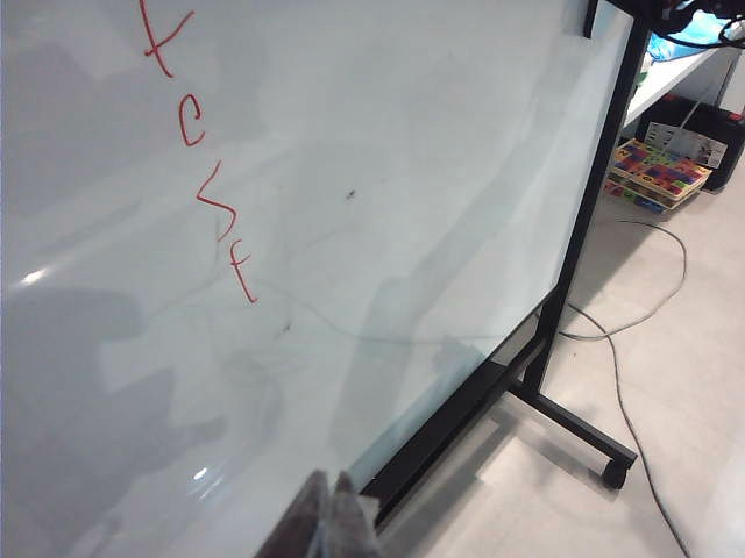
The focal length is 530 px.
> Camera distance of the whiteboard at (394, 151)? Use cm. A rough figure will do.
Roughly 42 centimeters
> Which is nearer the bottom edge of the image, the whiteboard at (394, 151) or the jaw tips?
The jaw tips
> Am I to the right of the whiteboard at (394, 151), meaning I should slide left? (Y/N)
N
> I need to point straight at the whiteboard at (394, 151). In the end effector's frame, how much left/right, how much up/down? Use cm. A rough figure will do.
2 centimeters right / 4 centimeters down
